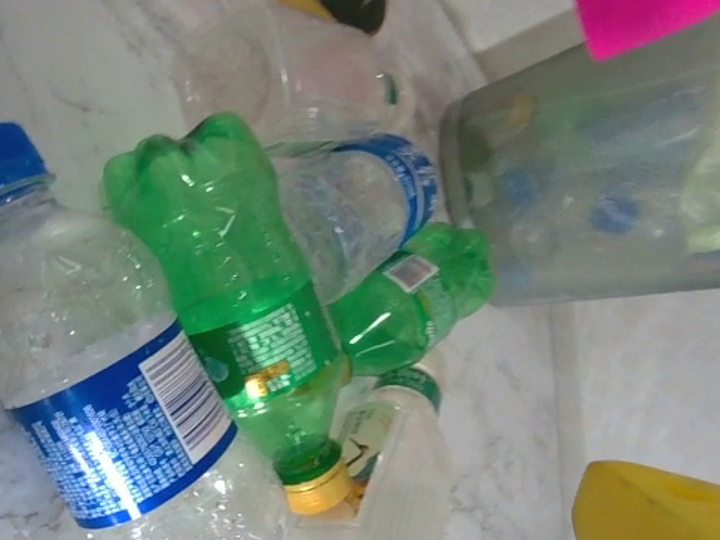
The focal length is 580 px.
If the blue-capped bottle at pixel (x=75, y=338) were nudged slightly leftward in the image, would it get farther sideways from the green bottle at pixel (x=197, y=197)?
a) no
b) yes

b

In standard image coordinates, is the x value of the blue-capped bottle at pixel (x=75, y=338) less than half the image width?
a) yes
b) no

a

